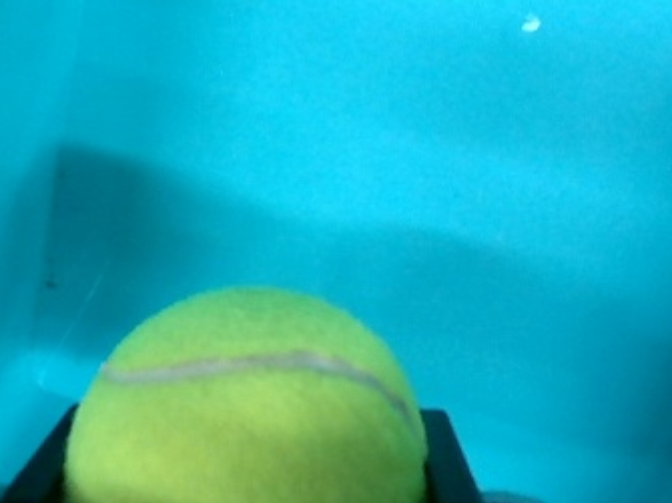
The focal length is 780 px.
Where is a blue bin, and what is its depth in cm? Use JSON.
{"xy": [498, 17], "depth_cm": 19.7}
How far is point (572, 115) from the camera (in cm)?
20.6
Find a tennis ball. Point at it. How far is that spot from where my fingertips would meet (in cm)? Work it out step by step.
Where the fingertips would meet: at (262, 443), depth ≈ 16.4 cm
Tennis ball: at (243, 467), depth ≈ 11.6 cm
Ahead = object depth - fingertip depth = 11.6 - 16.4 = -4.8 cm
Right of the fingertips ≈ 0.0 cm
Down from the fingertips ≈ -1.4 cm
Total distance = sqrt(ahead^2 + right^2 + down^2) = sqrt((-4.8)^2 + 0.0^2 + (-1.4)^2) = 5.0 cm
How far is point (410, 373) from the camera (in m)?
0.240
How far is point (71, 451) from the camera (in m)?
0.128
